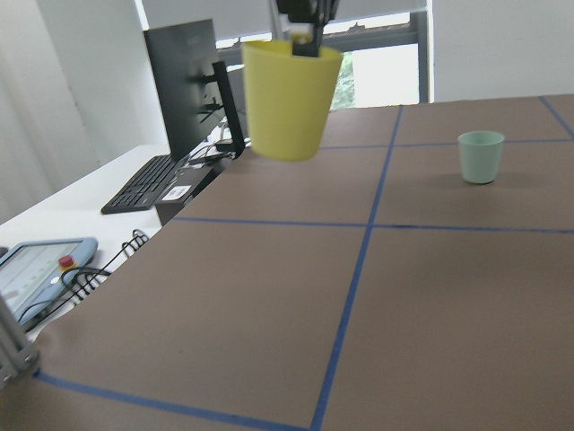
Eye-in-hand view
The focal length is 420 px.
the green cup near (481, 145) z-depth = 75 cm.
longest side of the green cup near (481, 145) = 10 cm.
